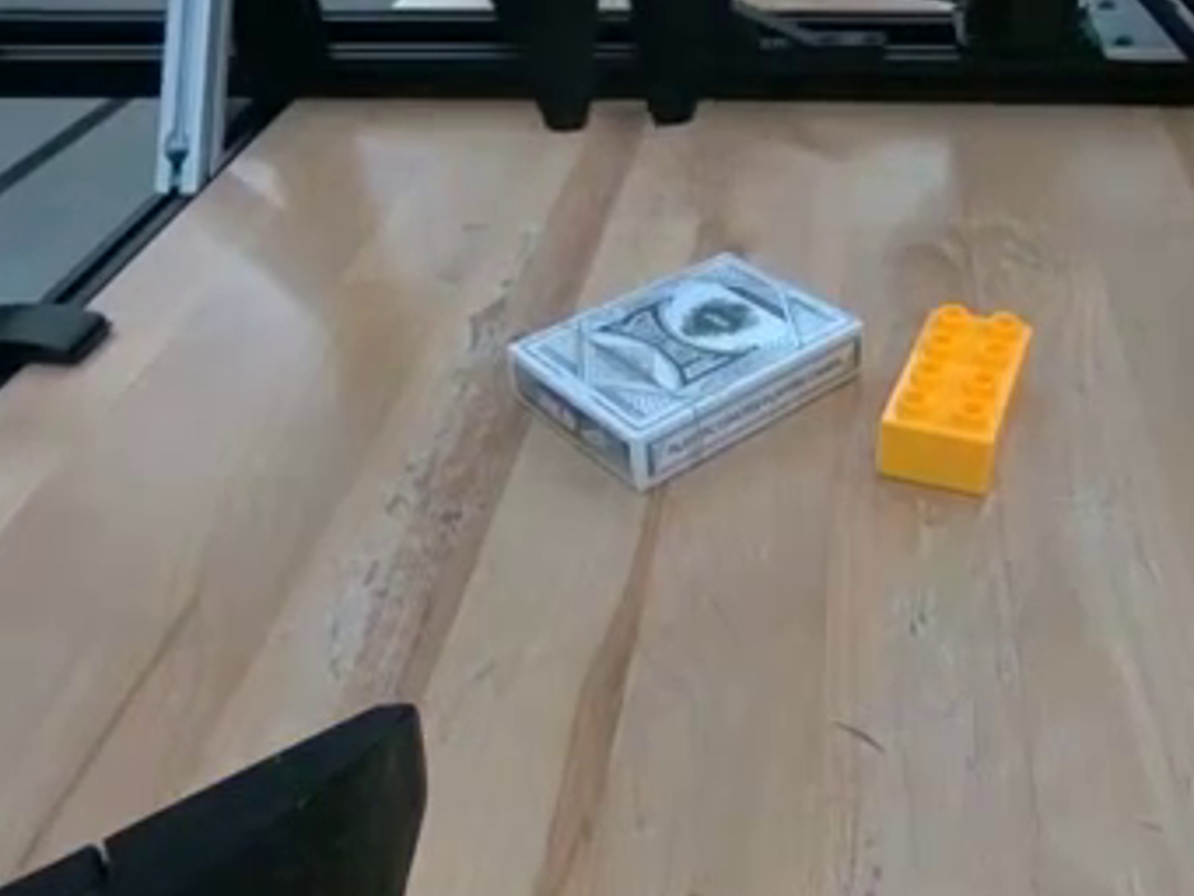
[request] how far away is the yellow brick at [943, 407] from the camera in this shot
[reply] Around 31.9 centimetres.
[request] How wide is the yellow brick at [943, 407], for grasping purposes?
[reply] Around 3.1 centimetres.
